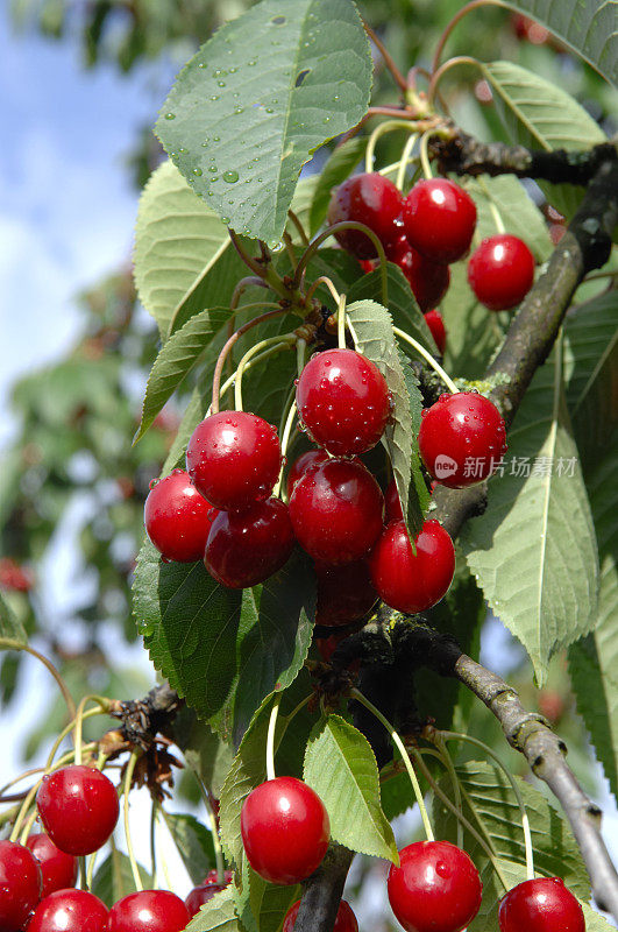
- nearest pick (the green leaf at <539, 528>, the cherry stem at <404, 760>): The cherry stem
- Distance (the cherry stem at <404, 760>, the green leaf at <539, 528>): 88 mm
- breadth of the green leaf at <539, 528>: 32 mm
